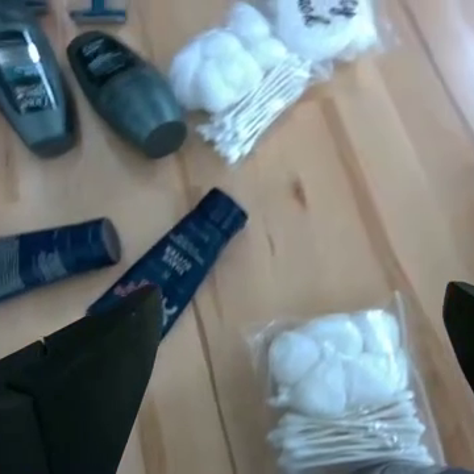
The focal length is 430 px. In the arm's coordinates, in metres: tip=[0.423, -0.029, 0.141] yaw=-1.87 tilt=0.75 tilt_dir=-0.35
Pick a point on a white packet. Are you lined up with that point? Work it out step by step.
White packet: pixel (335, 364)
Spot straight below the gripper: (281, 360)
Gap right in the picture ≈ 0.029 m
Gap up in the picture ≈ -0.003 m
Picture right, in the arm's axes = (cos(yaw), sin(yaw)) = (cos(-1.87), sin(-1.87)) = (-0.295, -0.956)
Picture up, in the arm's axes = (-sin(yaw), cos(yaw)) = (0.956, -0.295)
Move = gap right × picture right + gap up × picture up = 0.029 × (-0.295, -0.956) + (-0.003) × (0.956, -0.295) = (-0.011, -0.027) m
New position = tip + move = (0.423, -0.029) + (-0.011, -0.027) = (0.412, -0.056) m
Distance to move = √((-0.011)² + (-0.027)²) = 0.029 m
Lined up (within 0.02 m)? 0.029 ≥ 0.02, so no
